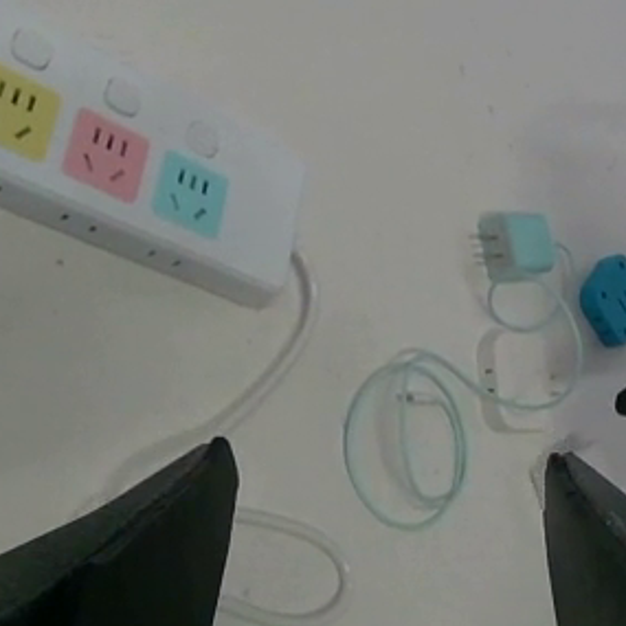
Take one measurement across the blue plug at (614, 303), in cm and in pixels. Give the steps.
Real span ≈ 7.2 cm
Endpoints: (612, 346), (617, 256)
Apparent span = √((617 − 612)² + (346 − 256)²) = 90 px
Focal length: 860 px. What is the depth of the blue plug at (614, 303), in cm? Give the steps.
Distance from the camera = focal length × real span / apparent span = 860 × 7.2 / 90 = 68.8 cm
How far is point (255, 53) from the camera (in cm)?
48.1
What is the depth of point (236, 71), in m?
0.469
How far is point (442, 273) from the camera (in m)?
0.556
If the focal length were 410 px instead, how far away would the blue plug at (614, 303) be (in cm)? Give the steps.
Distance from the camera = focal length × real span / apparent span = 410 × 7.2 / 90 = 32.8 cm
